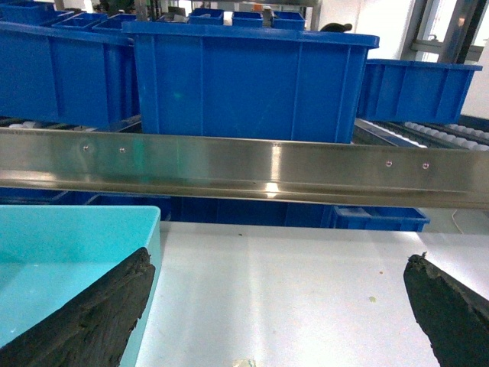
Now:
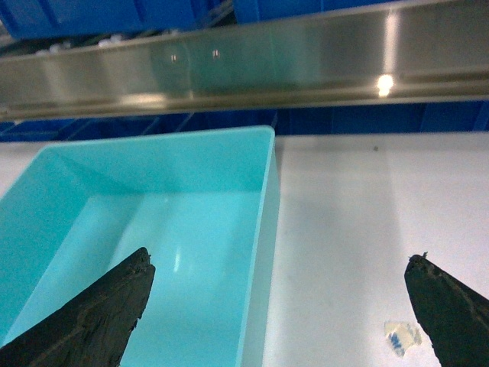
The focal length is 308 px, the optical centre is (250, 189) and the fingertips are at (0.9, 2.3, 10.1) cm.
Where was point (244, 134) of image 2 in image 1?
[136, 210]
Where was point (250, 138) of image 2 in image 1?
[141, 214]
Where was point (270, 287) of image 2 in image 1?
[141, 340]
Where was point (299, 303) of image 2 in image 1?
[165, 352]
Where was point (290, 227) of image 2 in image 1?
[166, 291]
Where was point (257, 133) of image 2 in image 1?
[148, 210]
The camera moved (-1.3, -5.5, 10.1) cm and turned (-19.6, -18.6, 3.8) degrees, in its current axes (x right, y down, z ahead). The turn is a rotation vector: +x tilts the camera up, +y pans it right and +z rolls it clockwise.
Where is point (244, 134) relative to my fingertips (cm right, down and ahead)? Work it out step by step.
Same point in image 1: (136, 210)
Lens distortion: small
Corrected for the turn = (136, 210) rotated by (19.6, 18.6, -3.8) degrees = (238, 108)
Shift in y = 108 − 134 = -26 px
Pixels from centre = 108 − 189 = -81 px
Depth = (focal length × move down − pixels from centre × move ahead) / shift = (308 × (-5.5) − (-81) × 10.1) / (-26) = (-1694 − (-818.1)) / (-26) = -875.9 / (-26) = 33.7 cm
Right of the camera = (x − centre x) × depth / focal length = (244 − 250) × 33.7 / 308 = -0.7 cm
Down from the camera = (y − centre y) × depth / focal length = (134 − 189) × 33.7 / 308 = -6.0 cm
From the fingertips = (right, down, depth) − fingertips = (-0.7, -6.0, 33.7) − (0.9, 2.3, 10.1) = (-1.6, -8.3, 23.6) cm
Between the fingers? no
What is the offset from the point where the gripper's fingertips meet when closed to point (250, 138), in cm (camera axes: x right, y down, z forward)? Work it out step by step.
Same point in image 1: (141, 214)
Lens distortion: small
Corrected for the turn = (141, 214) rotated by (19.6, 18.6, -3.8) degrees = (243, 111)
Shift in y = 111 − 138 = -27 px
Pixels from centre = 111 − 189 = -78 px
Depth = (focal length × move down − pixels from centre × move ahead) / shift = (308 × (-5.5) − (-78) × 10.1) / (-27) = (-1694 − (-787.8)) / (-27) = -906.2 / (-27) = 33.6 cm
Right of the camera = (x − centre x) × depth / focal length = (250 − 250) × 33.6 / 308 = 0.0 cm
Down from the camera = (y − centre y) × depth / focal length = (138 − 189) × 33.6 / 308 = -5.6 cm
From the fingertips = (right, down, depth) − fingertips = (0.0, -5.6, 33.6) − (0.9, 2.3, 10.1) = (-0.9, -7.9, 23.5) cm
Between the fingers? no
